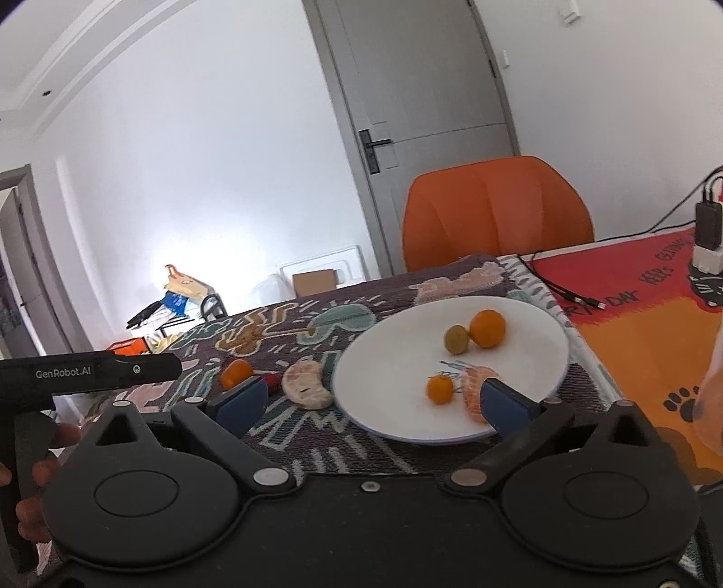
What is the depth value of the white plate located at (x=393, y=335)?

352 millimeters

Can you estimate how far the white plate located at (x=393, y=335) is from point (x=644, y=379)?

257 millimeters

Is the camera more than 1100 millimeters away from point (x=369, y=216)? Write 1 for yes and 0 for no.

1

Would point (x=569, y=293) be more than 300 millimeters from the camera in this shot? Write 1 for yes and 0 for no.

1

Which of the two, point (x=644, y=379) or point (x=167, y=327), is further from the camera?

Point (x=167, y=327)

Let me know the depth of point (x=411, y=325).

360 millimeters

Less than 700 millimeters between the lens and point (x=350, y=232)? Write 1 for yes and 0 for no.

0

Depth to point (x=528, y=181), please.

740 millimeters

